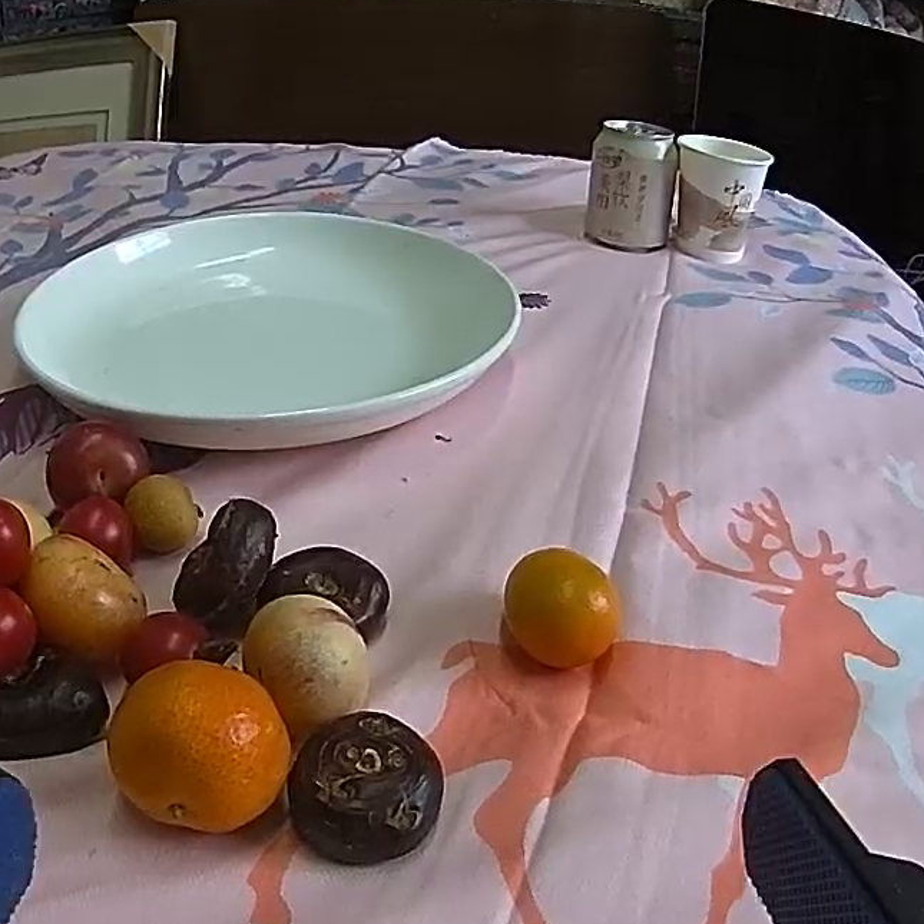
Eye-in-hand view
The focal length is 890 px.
### A robot ignoring depth compares the image sizes of the small orange at <559, 605> and the can at <631, 191>. Would it overestimate or underestimate the true size of the can at <631, 191> relative to the small orange at <559, 605>?
Options: underestimate | overestimate
underestimate

### To put the can at <631, 191> at the image centre by turning the camera, should the camera turn right or left?
Options: right | left
right

### To find the white plate at <241, 333> in a copy of this photo rotated 180 degrees, should you look on the left or right?
Options: left | right
right

### Would the small orange at <559, 605> need a longer hook than the can at <631, 191> to pull it in to the camera?
Options: yes | no
no

